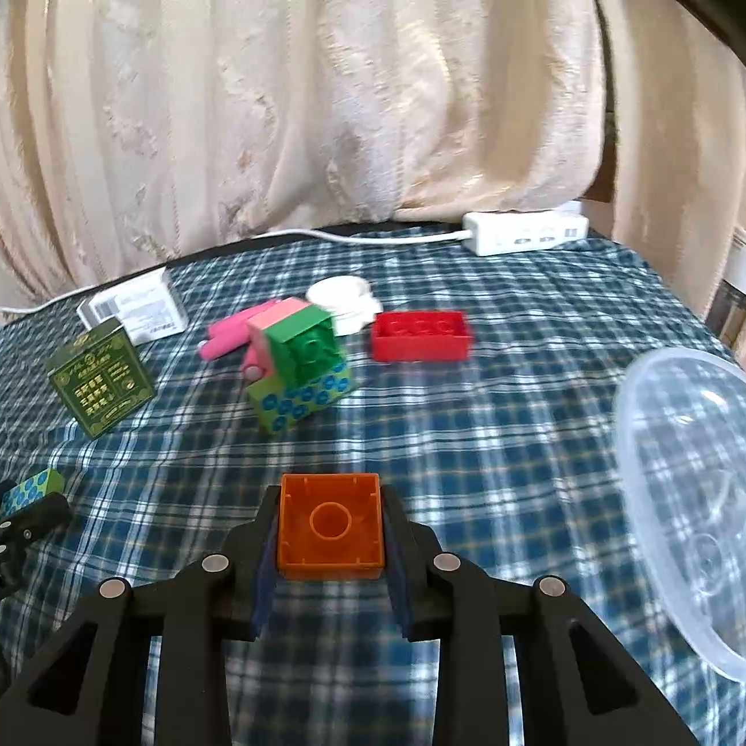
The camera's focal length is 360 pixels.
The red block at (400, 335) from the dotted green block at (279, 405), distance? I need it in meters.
about 0.091 m
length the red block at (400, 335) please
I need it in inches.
about 2.6 in
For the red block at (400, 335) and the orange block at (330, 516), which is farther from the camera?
the red block
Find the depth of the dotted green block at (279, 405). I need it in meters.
about 0.193 m
